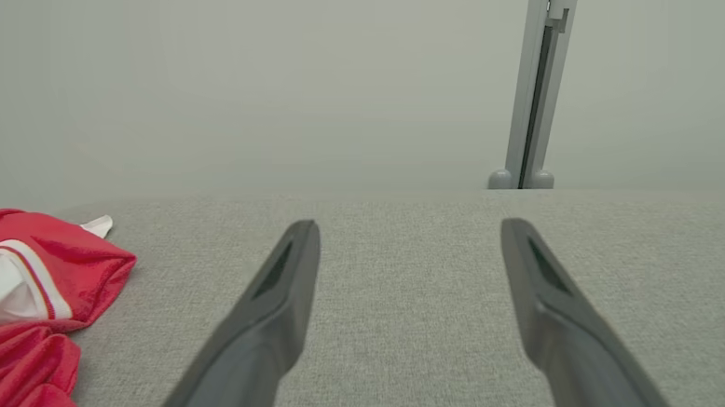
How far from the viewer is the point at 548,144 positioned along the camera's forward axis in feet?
2.48

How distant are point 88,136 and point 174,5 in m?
0.26

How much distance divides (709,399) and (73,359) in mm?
330

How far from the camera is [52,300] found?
0.28m

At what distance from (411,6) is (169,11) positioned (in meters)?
0.34

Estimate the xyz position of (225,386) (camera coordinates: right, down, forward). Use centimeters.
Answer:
(-1.8, 2.5, 6.5)

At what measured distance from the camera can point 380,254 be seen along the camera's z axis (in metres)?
0.35

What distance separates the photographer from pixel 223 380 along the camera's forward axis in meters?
0.07

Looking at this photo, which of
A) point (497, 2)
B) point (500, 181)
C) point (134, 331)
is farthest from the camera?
point (500, 181)

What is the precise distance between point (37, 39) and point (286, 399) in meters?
0.71

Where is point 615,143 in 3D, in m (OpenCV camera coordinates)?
(0.438, -0.104, 0.746)

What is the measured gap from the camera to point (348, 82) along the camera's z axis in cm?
71.9

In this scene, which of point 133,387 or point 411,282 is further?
point 411,282

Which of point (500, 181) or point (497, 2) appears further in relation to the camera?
point (500, 181)

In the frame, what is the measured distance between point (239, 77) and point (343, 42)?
0.549 ft

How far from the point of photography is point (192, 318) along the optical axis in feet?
0.98

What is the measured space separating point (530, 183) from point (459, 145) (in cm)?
15.6

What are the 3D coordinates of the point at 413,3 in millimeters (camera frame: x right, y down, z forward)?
(74, -290, 657)

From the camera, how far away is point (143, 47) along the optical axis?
0.71 m

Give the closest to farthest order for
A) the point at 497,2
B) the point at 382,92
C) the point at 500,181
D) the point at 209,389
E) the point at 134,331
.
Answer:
the point at 209,389 < the point at 134,331 < the point at 497,2 < the point at 382,92 < the point at 500,181

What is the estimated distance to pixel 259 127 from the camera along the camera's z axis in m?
0.76

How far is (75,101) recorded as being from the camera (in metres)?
0.75

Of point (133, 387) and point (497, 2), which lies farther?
point (497, 2)
